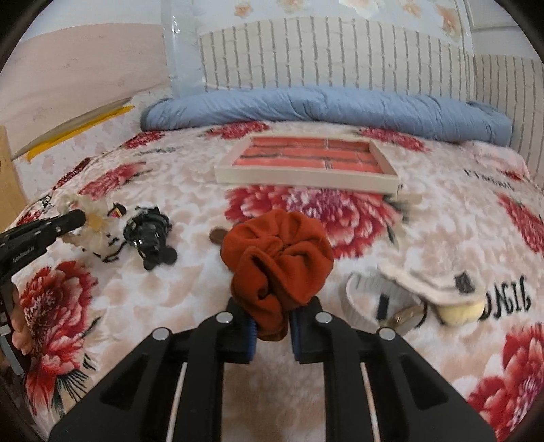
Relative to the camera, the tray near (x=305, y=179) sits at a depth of 339 millimeters.
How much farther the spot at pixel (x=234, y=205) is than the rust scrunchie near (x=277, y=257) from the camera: 222 millimeters.
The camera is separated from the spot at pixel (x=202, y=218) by 295 millimeters.
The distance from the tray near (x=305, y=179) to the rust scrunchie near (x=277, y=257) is 267 millimeters.
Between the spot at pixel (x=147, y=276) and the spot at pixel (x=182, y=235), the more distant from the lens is the spot at pixel (x=182, y=235).
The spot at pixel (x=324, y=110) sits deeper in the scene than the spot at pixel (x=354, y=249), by 507 millimeters.
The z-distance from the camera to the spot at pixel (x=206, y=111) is 846 millimeters.
